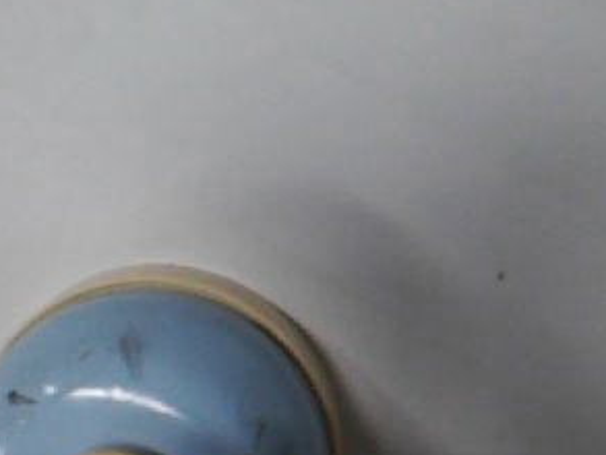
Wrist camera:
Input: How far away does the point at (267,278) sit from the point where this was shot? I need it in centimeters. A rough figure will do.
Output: The z-distance from the camera to the point at (267,278) is 18 cm.
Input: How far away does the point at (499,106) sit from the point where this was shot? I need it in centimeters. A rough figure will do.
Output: The z-distance from the camera to the point at (499,106) is 18 cm.
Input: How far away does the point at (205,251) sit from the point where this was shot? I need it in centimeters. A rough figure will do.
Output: The z-distance from the camera to the point at (205,251) is 18 cm.
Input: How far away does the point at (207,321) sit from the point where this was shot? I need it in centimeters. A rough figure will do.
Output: The z-distance from the camera to the point at (207,321) is 15 cm.
